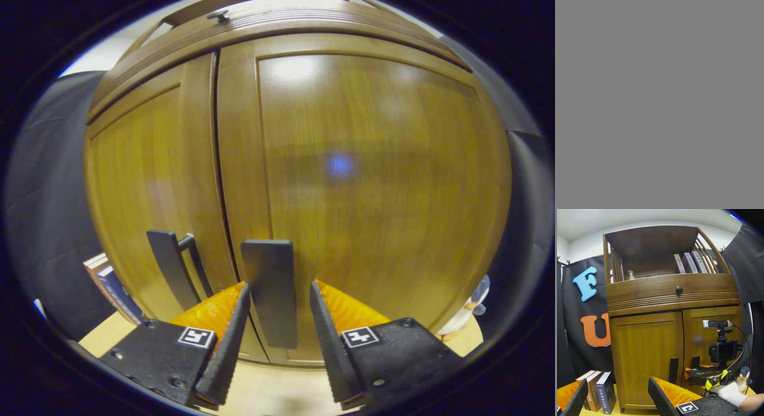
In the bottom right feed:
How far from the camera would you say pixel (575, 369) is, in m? Approximately 0.757 meters.
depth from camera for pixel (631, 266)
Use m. The camera is 0.815 meters from pixel (631, 266).
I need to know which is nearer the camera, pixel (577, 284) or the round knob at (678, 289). The round knob at (678, 289), it seems.
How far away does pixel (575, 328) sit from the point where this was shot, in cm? I'd estimate 79.9 centimeters.
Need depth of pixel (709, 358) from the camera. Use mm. The camera is 417 millimeters from pixel (709, 358).
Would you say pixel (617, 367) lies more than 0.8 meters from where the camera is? No
